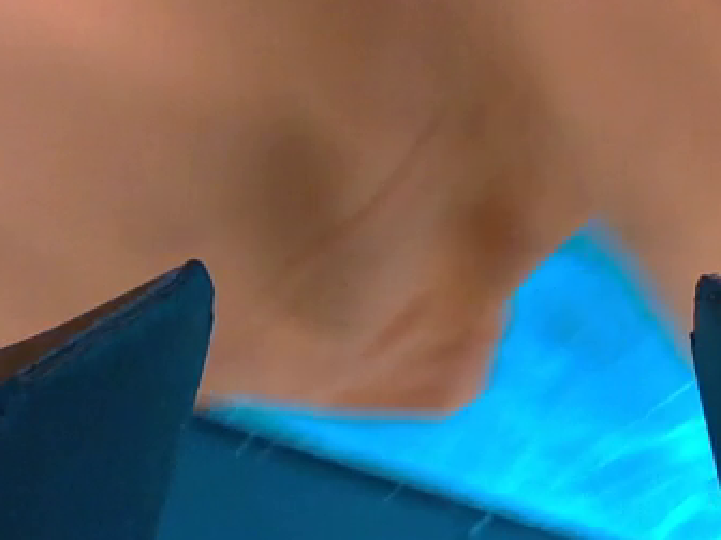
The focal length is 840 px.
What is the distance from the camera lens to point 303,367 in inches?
8.50

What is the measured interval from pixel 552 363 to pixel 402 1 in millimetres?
109

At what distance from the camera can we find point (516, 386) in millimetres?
227

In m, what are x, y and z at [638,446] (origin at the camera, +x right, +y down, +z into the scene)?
(0.083, 0.053, 0.248)

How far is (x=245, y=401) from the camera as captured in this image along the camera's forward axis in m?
0.222

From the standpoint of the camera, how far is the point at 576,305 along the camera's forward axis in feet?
0.688

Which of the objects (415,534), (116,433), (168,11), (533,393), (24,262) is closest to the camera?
(116,433)

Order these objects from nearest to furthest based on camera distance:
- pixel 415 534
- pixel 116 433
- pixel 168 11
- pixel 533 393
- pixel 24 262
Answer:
pixel 116 433
pixel 168 11
pixel 24 262
pixel 533 393
pixel 415 534

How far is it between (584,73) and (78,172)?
0.105 metres

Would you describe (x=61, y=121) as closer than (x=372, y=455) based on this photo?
Yes

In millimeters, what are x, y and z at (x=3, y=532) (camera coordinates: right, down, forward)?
(-36, 27, 95)

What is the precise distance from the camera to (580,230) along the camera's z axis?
195 millimetres

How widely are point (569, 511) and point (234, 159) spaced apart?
0.160 metres

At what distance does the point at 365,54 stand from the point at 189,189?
0.047 m

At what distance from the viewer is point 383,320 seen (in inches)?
8.19

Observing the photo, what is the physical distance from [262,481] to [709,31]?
0.536 feet

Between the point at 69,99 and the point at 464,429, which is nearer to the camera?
the point at 69,99

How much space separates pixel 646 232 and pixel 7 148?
140mm

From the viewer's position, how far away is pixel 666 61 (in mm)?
167

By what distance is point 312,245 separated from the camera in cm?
19.2

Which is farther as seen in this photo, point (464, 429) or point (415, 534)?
point (415, 534)

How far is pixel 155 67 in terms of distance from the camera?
0.534 ft

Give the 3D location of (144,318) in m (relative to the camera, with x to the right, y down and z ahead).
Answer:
(-0.031, 0.007, 0.128)
